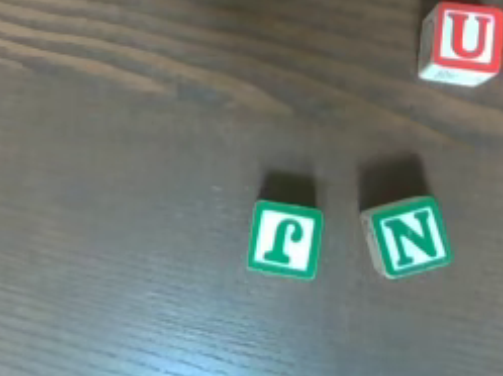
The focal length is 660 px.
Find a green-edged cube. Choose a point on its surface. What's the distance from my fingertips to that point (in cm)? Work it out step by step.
Where the fingertips would meet: pixel (213, 330), depth ≈ 9.5 cm
Green-edged cube: pixel (285, 241), depth ≈ 28.7 cm
Ahead = object depth - fingertip depth = 28.7 - 9.5 = 19.2 cm
Right of the fingertips ≈ 2.9 cm
Down from the fingertips ≈ 2.9 cm
Total distance = √(ahead² + right² + down²) = √(19.2² + 2.9² + 2.9²) = 19.6 cm
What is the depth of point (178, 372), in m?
0.310
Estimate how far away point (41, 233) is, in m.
0.325
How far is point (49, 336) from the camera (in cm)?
31.6
